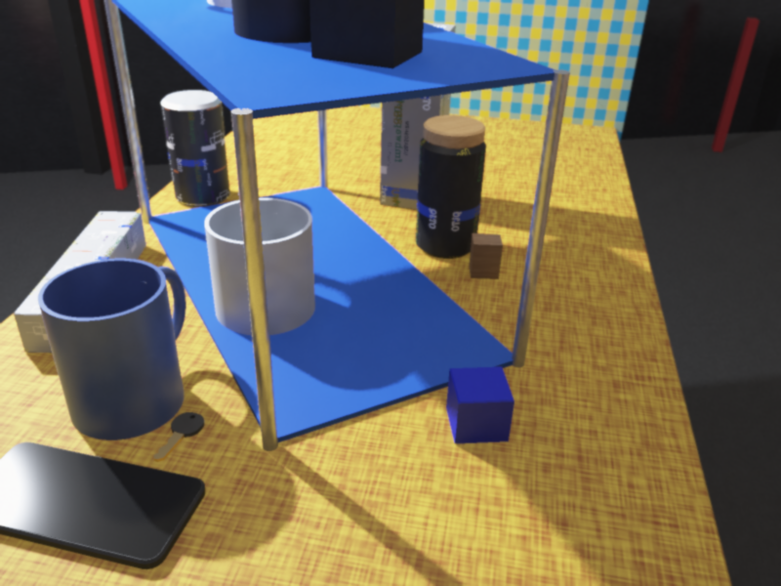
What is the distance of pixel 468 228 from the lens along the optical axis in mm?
726

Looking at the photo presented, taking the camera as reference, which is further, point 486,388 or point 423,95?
point 486,388

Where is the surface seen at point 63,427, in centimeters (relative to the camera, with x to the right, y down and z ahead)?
(-23.7, 9.7, 51.2)

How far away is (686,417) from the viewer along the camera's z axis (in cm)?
53.9

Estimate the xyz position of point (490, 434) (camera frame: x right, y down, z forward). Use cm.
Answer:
(7.2, 10.1, 50.4)

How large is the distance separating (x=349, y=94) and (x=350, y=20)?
0.077 meters

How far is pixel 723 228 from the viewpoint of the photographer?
263.6 cm

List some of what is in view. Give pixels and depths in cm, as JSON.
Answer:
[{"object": "key", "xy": [181, 431], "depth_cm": 50.6}, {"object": "mug", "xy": [117, 351], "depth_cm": 46.5}]

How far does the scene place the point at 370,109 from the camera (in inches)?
46.67

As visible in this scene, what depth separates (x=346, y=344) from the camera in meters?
0.600

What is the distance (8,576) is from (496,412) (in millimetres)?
317

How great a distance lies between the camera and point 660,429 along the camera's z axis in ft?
1.727

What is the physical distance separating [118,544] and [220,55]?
320 millimetres

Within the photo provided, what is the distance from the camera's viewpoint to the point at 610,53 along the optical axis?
108.3 cm

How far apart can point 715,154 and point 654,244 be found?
1.112 meters

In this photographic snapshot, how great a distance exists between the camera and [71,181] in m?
2.852

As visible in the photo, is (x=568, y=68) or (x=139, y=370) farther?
(x=568, y=68)

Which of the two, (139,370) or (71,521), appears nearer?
(71,521)
